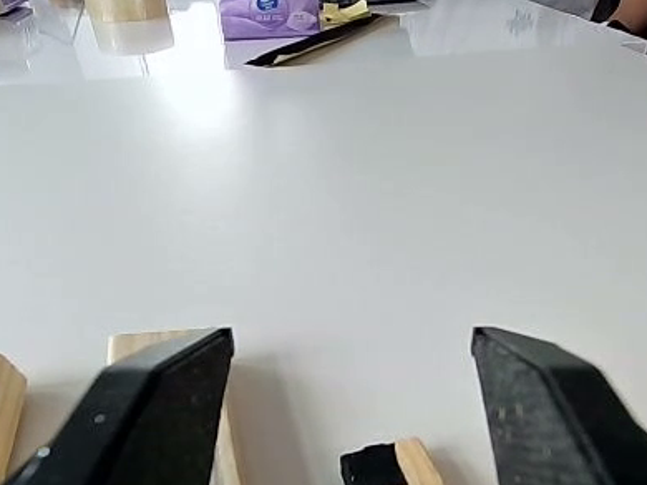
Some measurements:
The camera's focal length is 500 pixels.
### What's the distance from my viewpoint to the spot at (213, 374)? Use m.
0.095

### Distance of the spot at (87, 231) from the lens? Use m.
0.273

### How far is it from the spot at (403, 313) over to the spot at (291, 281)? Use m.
0.053

